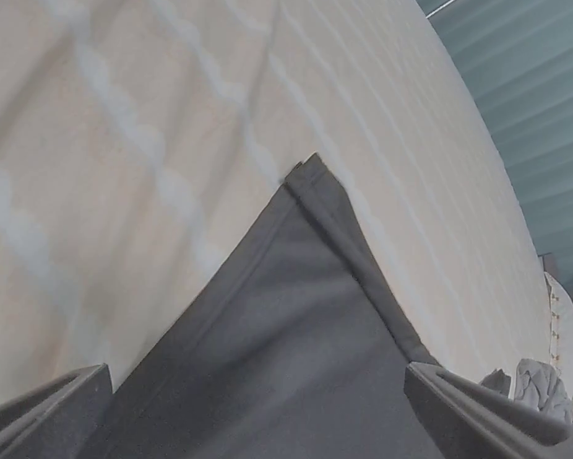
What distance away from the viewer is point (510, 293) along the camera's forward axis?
2.071ft

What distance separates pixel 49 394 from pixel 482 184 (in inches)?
31.41

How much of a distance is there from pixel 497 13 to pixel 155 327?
157.4 cm

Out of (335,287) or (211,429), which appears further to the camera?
(335,287)

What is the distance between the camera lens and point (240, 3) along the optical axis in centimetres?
23.8

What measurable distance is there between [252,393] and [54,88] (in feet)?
0.612

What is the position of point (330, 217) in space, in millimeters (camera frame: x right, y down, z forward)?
(31, -9, 225)

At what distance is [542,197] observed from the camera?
131.6cm

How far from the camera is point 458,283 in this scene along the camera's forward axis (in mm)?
405

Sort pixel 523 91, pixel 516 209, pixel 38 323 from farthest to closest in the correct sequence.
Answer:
pixel 523 91
pixel 516 209
pixel 38 323

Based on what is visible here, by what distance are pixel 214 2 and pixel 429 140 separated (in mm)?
375

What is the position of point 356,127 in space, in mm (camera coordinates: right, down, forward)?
(71, -101, 310)

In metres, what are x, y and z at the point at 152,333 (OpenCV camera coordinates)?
(-0.060, 0.048, 0.135)

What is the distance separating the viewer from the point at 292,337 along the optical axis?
18.7 cm

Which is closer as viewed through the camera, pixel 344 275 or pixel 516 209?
pixel 344 275

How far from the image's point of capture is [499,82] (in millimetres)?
1171

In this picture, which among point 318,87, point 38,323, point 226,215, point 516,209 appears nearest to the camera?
point 38,323

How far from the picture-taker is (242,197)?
19.1 centimetres

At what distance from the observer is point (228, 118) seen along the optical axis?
0.195 metres

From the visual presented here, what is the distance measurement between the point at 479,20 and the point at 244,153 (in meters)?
1.455

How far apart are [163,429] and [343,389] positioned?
125mm

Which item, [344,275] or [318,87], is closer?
[344,275]

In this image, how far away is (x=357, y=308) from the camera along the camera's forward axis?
235mm
